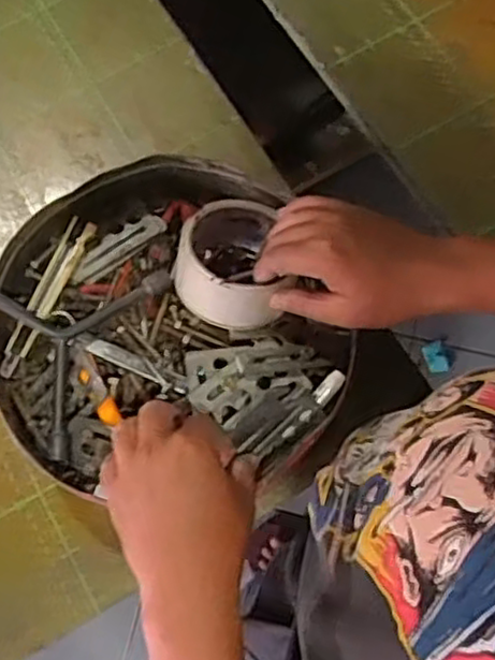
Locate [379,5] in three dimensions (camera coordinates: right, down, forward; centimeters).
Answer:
(12.1, -29.9, 69.2)

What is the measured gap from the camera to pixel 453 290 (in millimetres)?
486

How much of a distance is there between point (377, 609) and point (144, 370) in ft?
0.86

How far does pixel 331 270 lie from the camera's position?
494mm

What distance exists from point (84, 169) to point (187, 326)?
0.19 m

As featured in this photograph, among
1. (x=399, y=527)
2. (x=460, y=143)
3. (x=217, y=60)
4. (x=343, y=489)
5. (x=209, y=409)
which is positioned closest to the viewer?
(x=399, y=527)

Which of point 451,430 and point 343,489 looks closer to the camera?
point 451,430

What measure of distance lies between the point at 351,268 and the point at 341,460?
0.13m

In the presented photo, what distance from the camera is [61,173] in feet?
2.13

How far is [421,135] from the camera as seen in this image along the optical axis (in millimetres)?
649

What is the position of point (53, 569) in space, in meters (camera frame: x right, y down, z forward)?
(-0.143, 0.176, 0.551)

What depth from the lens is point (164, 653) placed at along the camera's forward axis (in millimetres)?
402

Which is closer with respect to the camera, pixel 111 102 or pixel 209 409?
pixel 209 409

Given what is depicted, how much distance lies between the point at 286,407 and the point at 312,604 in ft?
0.42

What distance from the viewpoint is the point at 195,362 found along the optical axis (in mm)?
549

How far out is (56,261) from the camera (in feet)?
1.92

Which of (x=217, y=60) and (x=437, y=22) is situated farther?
(x=217, y=60)

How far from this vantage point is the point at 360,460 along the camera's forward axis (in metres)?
0.47

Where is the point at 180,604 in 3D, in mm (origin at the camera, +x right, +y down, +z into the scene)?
(-36, 149, 411)

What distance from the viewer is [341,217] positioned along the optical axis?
495 mm

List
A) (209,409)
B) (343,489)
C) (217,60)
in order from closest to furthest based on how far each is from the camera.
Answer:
1. (343,489)
2. (209,409)
3. (217,60)

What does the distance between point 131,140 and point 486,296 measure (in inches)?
13.57

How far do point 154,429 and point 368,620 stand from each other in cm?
17.0
